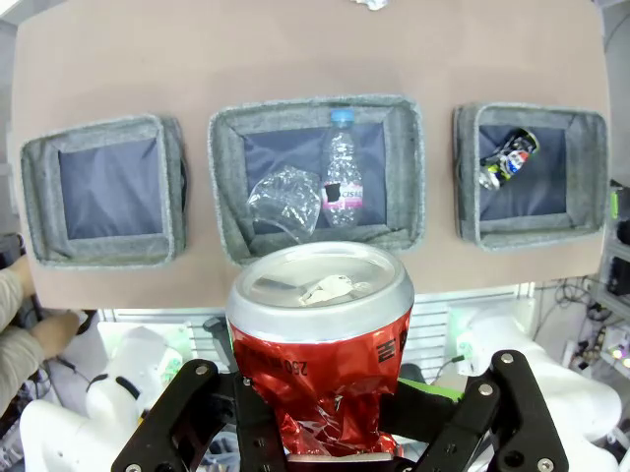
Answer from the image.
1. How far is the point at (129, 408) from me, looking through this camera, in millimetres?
~529 mm
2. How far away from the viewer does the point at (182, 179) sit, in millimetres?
~511 mm
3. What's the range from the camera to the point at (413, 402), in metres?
~0.105 m
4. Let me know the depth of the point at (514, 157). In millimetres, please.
~496 mm
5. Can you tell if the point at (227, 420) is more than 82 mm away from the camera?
yep
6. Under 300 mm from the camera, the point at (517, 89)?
nope
